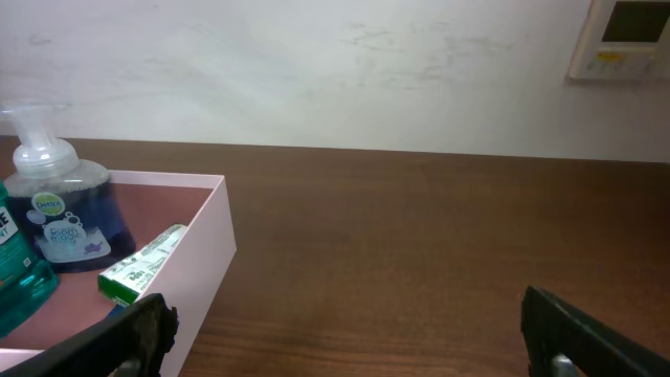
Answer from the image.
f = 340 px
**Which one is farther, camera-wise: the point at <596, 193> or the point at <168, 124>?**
I think the point at <168, 124>.

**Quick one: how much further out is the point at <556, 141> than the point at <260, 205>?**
Something like 141 millimeters.

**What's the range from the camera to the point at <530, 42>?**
520 millimeters from the camera.

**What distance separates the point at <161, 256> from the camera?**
I'd say 287 millimeters.

